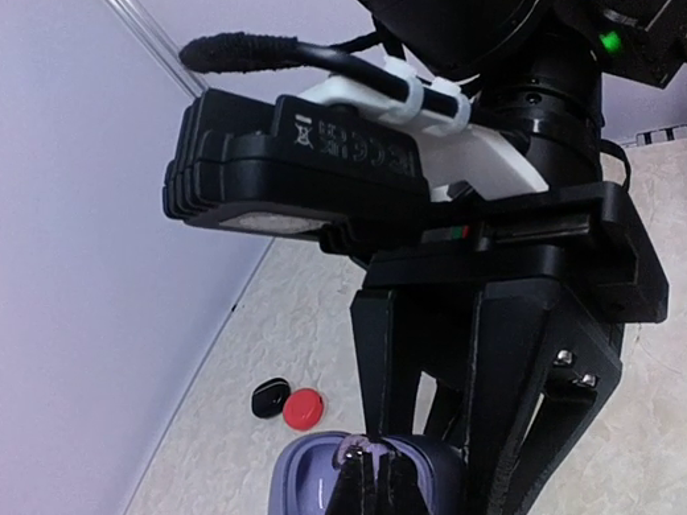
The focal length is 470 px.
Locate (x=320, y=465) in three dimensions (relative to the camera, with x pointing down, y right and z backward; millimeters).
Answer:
(56, -7, -118)

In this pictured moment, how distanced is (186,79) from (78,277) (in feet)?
1.27

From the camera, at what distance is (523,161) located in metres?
0.12

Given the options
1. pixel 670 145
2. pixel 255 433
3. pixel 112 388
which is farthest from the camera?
pixel 112 388

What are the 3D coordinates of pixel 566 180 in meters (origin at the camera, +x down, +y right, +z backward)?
(-0.025, 0.072, -0.138)

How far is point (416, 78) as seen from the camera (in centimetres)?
9.3

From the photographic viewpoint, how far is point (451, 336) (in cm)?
15.3

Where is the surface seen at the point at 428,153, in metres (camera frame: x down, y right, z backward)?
(-0.026, 0.021, -0.115)

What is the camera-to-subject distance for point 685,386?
275 mm

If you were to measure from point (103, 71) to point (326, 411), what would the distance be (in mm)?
620

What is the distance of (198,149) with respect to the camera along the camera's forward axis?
0.08 meters

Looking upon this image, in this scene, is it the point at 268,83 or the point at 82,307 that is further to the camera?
the point at 268,83

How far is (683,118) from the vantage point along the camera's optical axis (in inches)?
18.20

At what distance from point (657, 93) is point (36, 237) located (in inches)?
33.60

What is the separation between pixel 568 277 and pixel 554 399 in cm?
4.7

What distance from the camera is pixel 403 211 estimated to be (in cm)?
9.9

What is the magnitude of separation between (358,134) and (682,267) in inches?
15.07

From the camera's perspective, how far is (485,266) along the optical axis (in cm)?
12.0

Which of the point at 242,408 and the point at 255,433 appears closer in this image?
the point at 255,433

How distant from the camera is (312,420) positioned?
483 millimetres

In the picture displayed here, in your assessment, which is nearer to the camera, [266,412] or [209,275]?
[266,412]

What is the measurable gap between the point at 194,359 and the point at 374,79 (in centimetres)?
73.0

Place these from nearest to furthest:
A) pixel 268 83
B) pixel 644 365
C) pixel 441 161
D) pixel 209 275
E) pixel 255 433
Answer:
1. pixel 441 161
2. pixel 644 365
3. pixel 255 433
4. pixel 268 83
5. pixel 209 275
